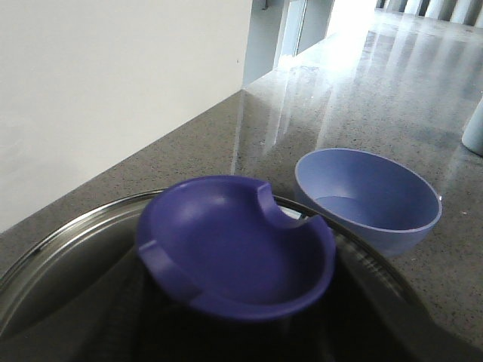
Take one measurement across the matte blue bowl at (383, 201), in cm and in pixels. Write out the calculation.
Real size ≈ 15.2 cm
Edge pixels: (305, 155), (428, 231)
Apparent size = sqrt((428 - 305)^2 + (231 - 155)^2) = 145 px
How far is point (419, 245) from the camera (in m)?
0.411
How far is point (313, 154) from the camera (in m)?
0.440
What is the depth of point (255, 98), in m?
0.703
